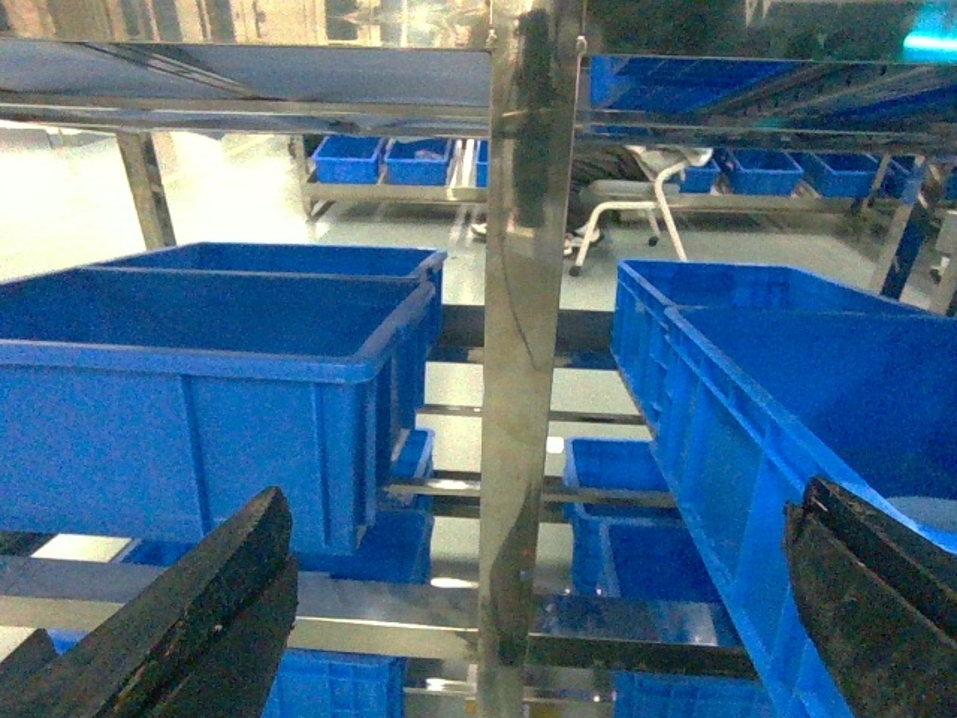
If the hand keeps moving straight where it points, how far until the fingertips are level with the blue tray @ <165, 395>?
1) 29.9 cm
2) 5.7 cm
3) 17.3 cm
4) 10.0 cm
1
For alignment with the blue tray @ <165, 395>, would you move the gripper left or right?
1) left
2) right
1
